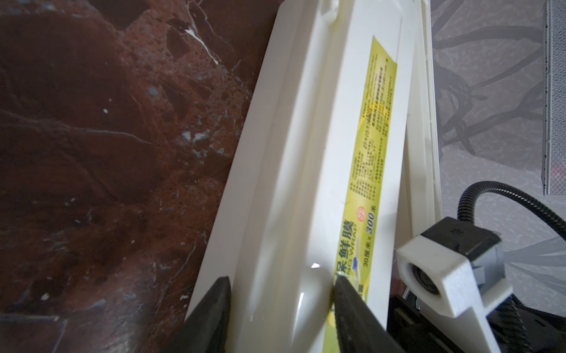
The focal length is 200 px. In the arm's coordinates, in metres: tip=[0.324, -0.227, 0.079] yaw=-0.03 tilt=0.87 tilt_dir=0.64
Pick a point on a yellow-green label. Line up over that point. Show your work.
Yellow-green label: at (356, 241)
Spot straight below the gripper: (282, 287)
Error right in the picture ≈ 0.034 m
Error up in the picture ≈ 0.018 m
Picture right, in the arm's axes = (cos(yaw), sin(yaw)) = (cos(-0.03), sin(-0.03)) = (1.000, -0.030)
Picture up, in the arm's axes = (-sin(yaw), cos(yaw)) = (0.030, 1.000)
Move = error right × picture right + error up × picture up = 0.034 × (1.000, -0.030) + 0.018 × (0.030, 1.000) = (0.035, 0.017) m
Target = tip + move = (0.324, -0.227) + (0.035, 0.017) = (0.359, -0.210) m
Distance to move = √(0.035² + 0.017²) = 0.039 m
Lined up before moving (within 0.02 m)? 0.039 ≥ 0.02, so no
